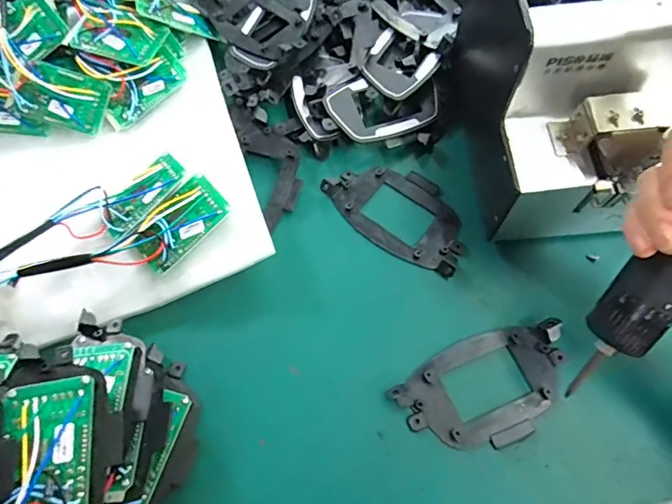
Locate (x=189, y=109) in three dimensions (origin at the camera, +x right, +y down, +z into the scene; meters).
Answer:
(-0.127, -0.124, 0.395)

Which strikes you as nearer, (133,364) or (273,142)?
(133,364)

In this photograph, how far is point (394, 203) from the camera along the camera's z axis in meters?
0.37

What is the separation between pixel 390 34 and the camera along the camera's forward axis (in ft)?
1.35

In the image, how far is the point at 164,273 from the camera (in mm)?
340

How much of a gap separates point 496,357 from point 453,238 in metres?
0.09

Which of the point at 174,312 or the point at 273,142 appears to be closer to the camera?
the point at 174,312

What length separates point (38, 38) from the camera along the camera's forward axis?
405 mm

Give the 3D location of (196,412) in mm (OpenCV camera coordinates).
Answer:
(-96, 111, 316)

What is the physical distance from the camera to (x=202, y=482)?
0.983 ft

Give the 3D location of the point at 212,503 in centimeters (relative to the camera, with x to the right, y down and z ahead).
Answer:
(-8.0, 16.3, 29.6)

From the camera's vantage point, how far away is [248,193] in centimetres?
35.2

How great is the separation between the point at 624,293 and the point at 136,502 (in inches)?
12.00

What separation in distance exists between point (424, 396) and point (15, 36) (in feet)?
1.49

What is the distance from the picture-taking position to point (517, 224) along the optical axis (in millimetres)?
347

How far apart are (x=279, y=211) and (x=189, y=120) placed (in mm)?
114

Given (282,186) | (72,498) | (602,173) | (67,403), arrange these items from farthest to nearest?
(282,186) > (602,173) > (67,403) > (72,498)

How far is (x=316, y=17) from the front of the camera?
425 mm

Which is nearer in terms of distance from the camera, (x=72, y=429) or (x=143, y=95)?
(x=72, y=429)

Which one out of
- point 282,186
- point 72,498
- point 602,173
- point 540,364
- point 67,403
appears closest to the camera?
point 72,498

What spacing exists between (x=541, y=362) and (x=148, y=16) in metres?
0.43

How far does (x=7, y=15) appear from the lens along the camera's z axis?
397 millimetres

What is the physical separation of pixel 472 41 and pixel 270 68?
170 mm
